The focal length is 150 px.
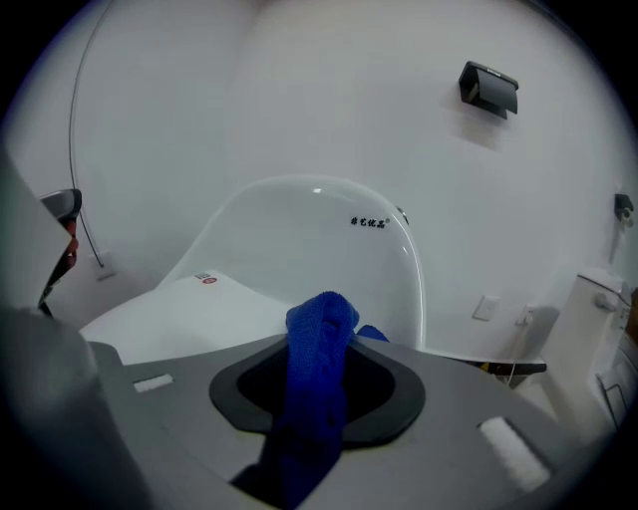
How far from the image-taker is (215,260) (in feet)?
0.867

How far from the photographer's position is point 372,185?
16.02 inches

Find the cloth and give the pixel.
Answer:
(317, 379)

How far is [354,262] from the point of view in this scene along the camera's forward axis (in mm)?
186

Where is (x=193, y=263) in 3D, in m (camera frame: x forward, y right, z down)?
(0.246, -0.247, 0.015)

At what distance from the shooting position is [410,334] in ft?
0.419

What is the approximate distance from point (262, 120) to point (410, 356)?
74.5 cm

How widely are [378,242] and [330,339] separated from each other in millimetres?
127

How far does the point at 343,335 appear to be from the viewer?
8.5 centimetres

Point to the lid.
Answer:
(169, 311)

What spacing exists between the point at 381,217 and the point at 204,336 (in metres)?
0.244

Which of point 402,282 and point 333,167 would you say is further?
point 333,167

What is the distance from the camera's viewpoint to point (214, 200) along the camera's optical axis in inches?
21.76

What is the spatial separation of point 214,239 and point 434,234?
0.559 meters

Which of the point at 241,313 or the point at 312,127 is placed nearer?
the point at 241,313

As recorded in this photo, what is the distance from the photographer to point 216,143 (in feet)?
1.600

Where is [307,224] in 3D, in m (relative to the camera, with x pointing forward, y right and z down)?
(0.218, -0.018, -0.046)

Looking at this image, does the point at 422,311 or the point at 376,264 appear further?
the point at 376,264

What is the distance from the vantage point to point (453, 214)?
34.2 cm
